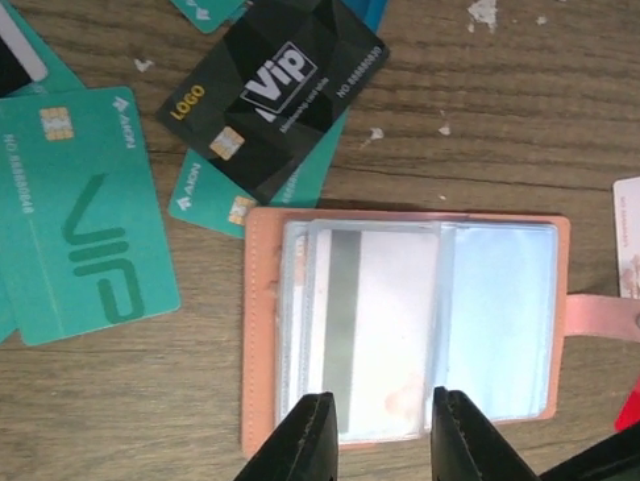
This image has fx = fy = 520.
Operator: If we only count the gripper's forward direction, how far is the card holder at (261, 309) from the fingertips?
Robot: approx. 10.6 centimeters
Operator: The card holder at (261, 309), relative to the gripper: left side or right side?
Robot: left
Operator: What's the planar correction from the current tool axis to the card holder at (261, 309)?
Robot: 5.0 centimeters to the left, 4.4 centimeters down
